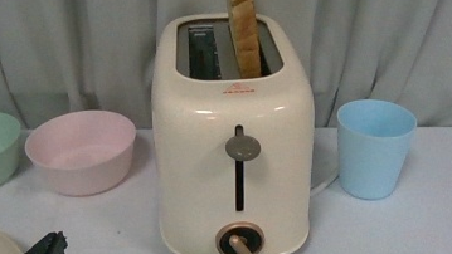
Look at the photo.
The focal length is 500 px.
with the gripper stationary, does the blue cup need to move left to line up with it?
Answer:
yes
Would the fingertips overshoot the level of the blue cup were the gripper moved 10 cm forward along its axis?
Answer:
no
